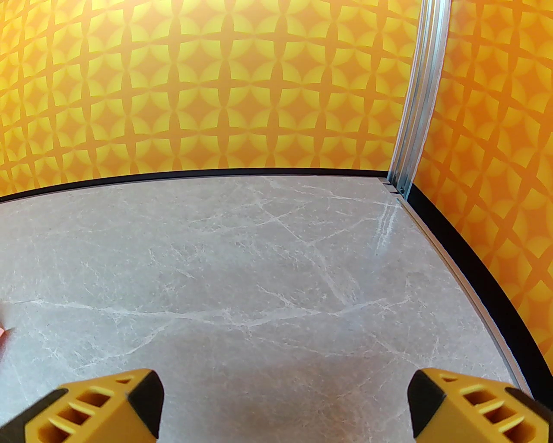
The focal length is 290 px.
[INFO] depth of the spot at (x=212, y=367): 0.19 m
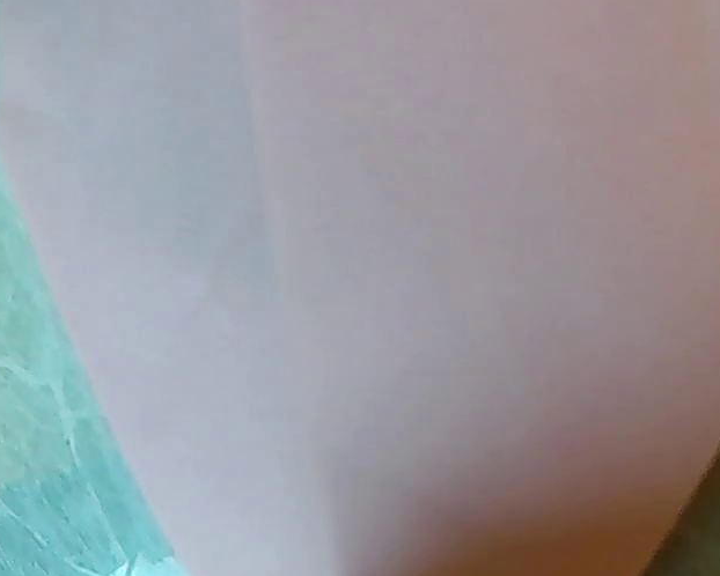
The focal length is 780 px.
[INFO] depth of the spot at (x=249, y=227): 0.08 m
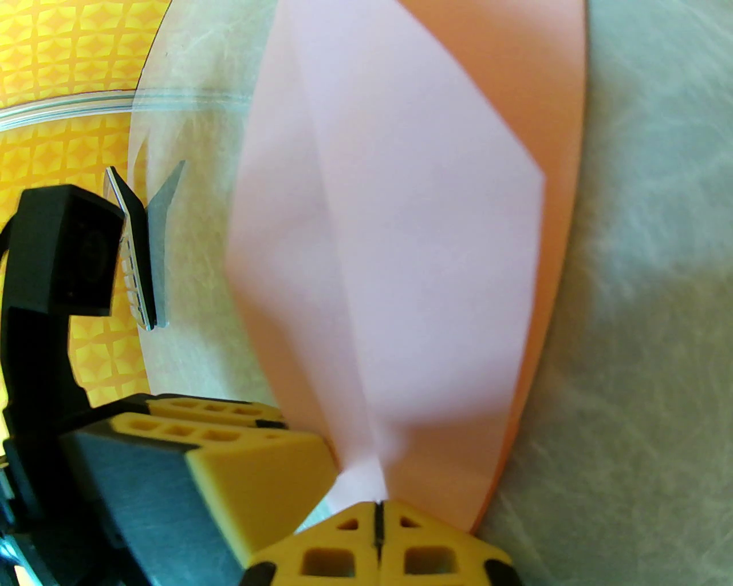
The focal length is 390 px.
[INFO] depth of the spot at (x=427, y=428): 0.08 m
